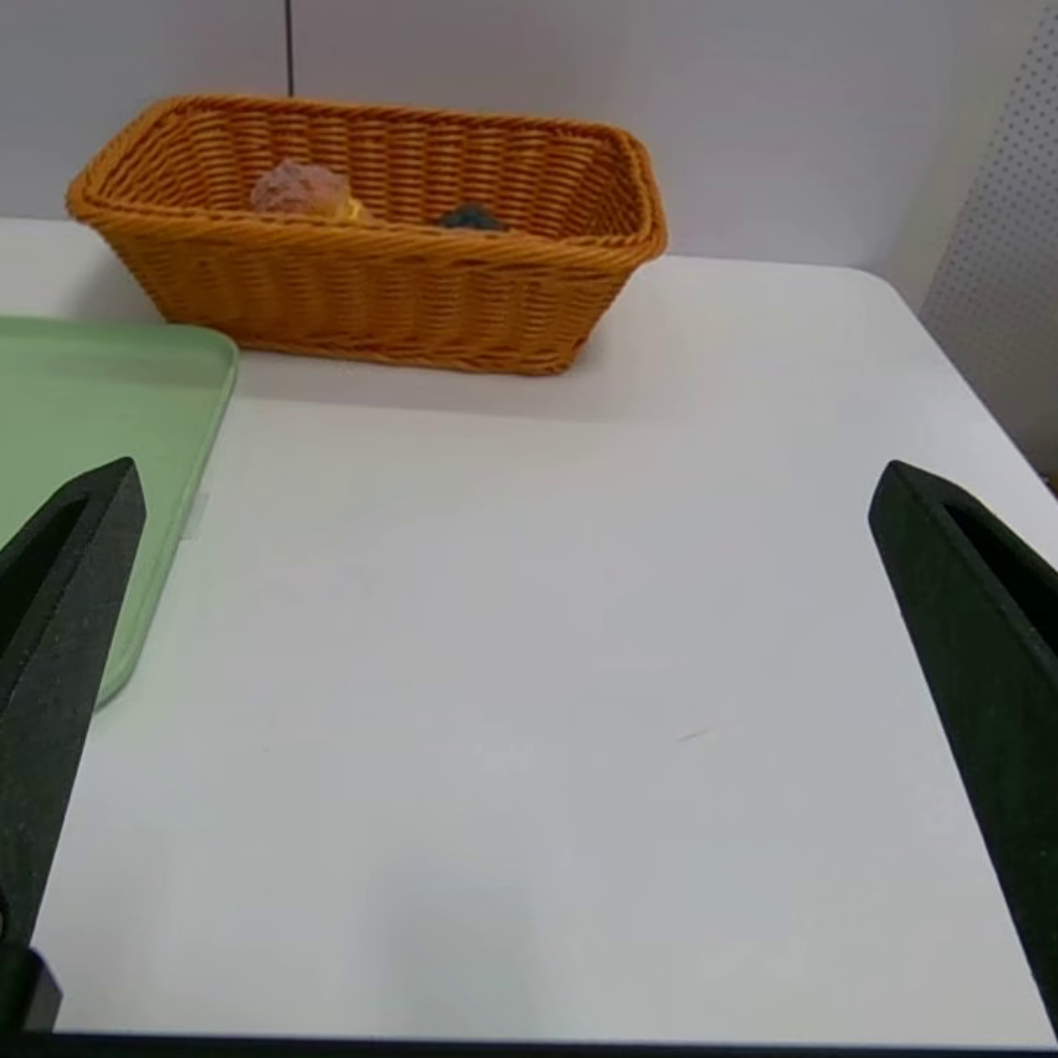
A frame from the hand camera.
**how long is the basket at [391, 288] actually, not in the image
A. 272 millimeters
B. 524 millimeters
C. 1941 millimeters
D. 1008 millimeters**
A.

